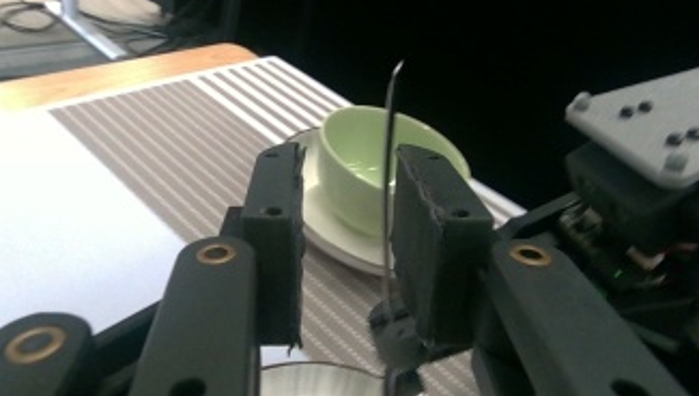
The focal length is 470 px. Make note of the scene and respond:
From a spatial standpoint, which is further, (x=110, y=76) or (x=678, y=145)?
(x=110, y=76)

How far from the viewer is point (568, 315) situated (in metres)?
0.064

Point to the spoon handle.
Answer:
(390, 149)

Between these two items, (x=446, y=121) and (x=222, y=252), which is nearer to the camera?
(x=222, y=252)

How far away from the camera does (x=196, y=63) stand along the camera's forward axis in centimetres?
56.0

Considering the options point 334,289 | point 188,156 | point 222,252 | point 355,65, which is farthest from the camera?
point 355,65

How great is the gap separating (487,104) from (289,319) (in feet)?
4.110

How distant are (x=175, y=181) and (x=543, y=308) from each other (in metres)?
0.343

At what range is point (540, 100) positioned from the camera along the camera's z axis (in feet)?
3.824

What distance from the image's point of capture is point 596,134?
0.176 meters

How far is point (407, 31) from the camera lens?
133.7 cm

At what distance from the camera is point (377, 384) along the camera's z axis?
0.802 feet

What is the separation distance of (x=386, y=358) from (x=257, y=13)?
5.233 feet

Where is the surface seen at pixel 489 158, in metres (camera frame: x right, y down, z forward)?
(0.376, -0.109, 1.292)

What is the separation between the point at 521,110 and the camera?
1201mm

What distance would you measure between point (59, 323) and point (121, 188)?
0.314 m

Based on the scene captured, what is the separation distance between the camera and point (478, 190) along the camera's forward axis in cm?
50.6

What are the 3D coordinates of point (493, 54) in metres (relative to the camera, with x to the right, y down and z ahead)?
(0.364, -0.364, 1.203)
